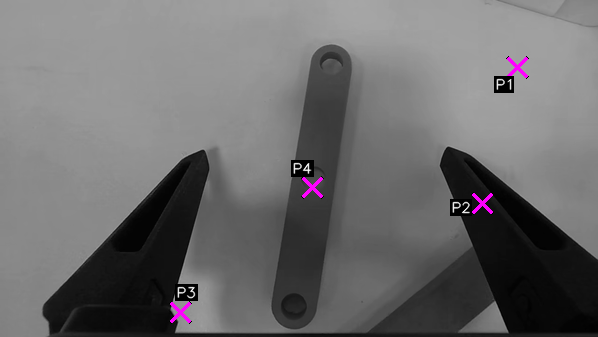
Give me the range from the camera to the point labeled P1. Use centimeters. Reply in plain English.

It's roughly 13.9 cm from the lens.

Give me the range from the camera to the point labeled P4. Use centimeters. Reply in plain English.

The depth is 12.8 cm.

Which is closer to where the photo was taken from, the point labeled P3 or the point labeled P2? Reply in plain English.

The point labeled P2 is nearer the lens.

